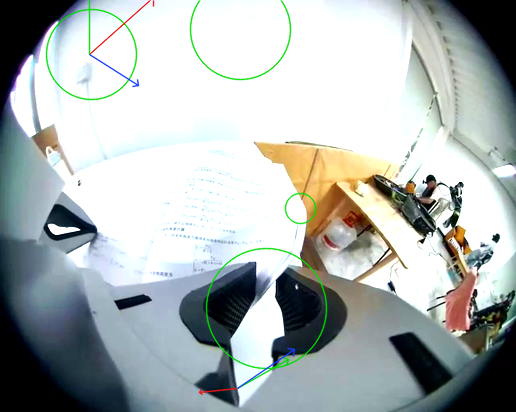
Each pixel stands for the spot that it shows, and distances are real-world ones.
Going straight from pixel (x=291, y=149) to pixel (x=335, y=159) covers 14.5 inches.
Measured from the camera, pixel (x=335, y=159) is 29.1 inches away.
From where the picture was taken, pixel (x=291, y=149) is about 24.0 inches away.
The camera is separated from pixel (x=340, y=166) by 31.4 inches.
